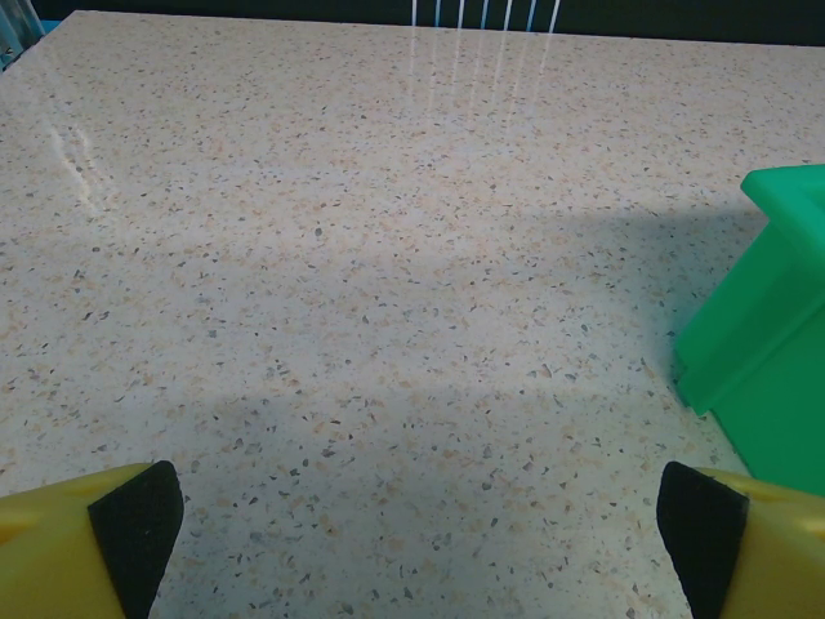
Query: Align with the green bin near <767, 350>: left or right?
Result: Right
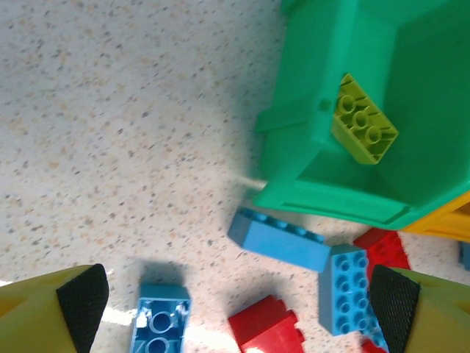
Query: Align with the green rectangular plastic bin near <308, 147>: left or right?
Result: Right
